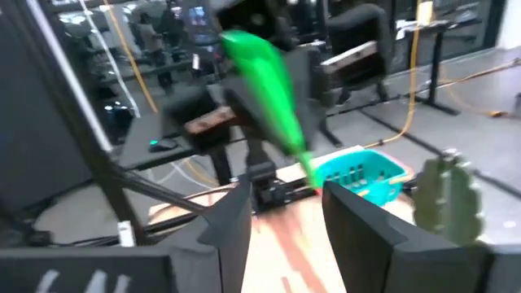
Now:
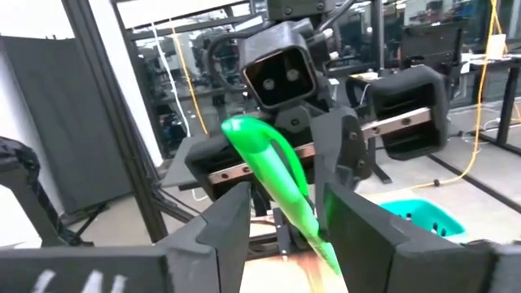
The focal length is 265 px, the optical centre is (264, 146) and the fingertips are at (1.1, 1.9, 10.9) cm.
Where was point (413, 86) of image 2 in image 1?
[362, 20]
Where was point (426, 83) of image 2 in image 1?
[373, 18]
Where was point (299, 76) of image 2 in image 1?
[263, 20]
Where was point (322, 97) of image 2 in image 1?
[286, 40]
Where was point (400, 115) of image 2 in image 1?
[354, 49]
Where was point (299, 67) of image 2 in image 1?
[262, 11]
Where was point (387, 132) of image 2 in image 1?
[343, 66]
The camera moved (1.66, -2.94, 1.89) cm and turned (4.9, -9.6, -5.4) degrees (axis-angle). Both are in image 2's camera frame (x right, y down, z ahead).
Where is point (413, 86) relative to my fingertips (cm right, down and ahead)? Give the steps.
Same point in image 1: (362, 20)
Lens distortion: small
Without the rotation = (362, 20) rotated by (-4.9, 9.6, 5.4) degrees = (423, 50)
Parallax in y = 50 - 86 = -36 px
Pixels from centre = 50 - 146 = -96 px
Depth = (focal length · move down - pixels from centre · move ahead) / parallax = (265 · (-2.94) - (-96) · 1.89) / (-36) = (-779.1 - (-181.44)) / (-36) = -597.66 / (-36) = 16.6 cm
Right of the camera = (x - centre x) · depth / focal length = (413 - 264) · 16.6 / 265 = 9.3 cm
Down from the camera = (y - centre y) · depth / focal length = (86 - 146) · 16.6 / 265 = -3.8 cm
Offset = (right, down, depth) - fingertips = (9.3, -3.8, 16.6) - (1.1, 1.9, 10.9) = (8.2, -5.7, 5.7) cm
Is that point where the fingertips would close? no
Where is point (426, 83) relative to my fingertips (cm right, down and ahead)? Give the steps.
Same point in image 1: (373, 18)
Lens distortion: small
Without the rotation = (373, 18) rotated by (-4.9, 9.6, 5.4) degrees = (436, 48)
Parallax in y = 48 - 83 = -35 px
Pixels from centre = 48 - 146 = -98 px
Depth = (focal length · move down - pixels from centre · move ahead) / parallax = (265 · (-2.94) - (-98) · 1.89) / (-35) = (-779.1 - (-185.22)) / (-35) = -593.88 / (-35) = 17.0 cm
Right of the camera = (x - centre x) · depth / focal length = (426 - 264) · 17.0 / 265 = 10.4 cm
Down from the camera = (y - centre y) · depth / focal length = (83 - 146) · 17.0 / 265 = -4.0 cm
Offset = (right, down, depth) - fingertips = (10.4, -4.0, 17.0) - (1.1, 1.9, 10.9) = (9.3, -5.9, 6.1) cm
Is that point where the fingertips would close? no
